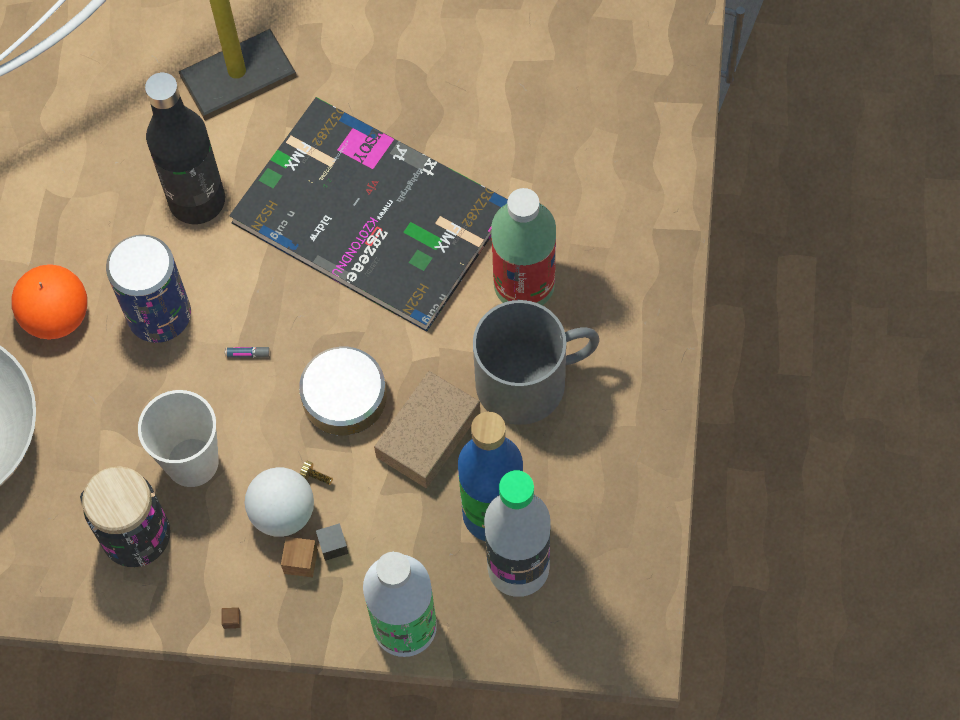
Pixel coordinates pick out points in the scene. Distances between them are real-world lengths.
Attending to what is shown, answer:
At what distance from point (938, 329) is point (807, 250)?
0.695ft

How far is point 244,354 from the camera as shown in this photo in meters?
2.15

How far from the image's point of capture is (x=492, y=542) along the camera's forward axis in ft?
6.33

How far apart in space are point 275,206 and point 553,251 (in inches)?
12.25

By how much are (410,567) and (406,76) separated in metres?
0.62

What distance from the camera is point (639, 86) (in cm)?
226.8

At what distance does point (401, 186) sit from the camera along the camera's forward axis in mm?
2208

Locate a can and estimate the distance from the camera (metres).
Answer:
[148,288], 2.053 metres

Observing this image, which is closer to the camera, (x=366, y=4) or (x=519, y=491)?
(x=519, y=491)

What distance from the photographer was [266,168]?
2220mm

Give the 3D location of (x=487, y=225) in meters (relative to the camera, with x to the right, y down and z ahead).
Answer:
(0.008, -0.138, 2.188)

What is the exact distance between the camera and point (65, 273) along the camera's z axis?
6.993 feet

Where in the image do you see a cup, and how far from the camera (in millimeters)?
[181,436], 2109 millimeters

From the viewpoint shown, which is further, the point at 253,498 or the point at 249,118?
the point at 249,118

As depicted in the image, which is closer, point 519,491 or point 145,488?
point 519,491

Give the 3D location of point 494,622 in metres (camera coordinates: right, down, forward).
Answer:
(0.014, 0.252, 2.041)

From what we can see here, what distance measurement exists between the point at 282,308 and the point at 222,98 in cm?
24.9

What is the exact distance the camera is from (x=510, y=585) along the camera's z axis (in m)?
2.02

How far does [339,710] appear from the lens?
2745 millimetres
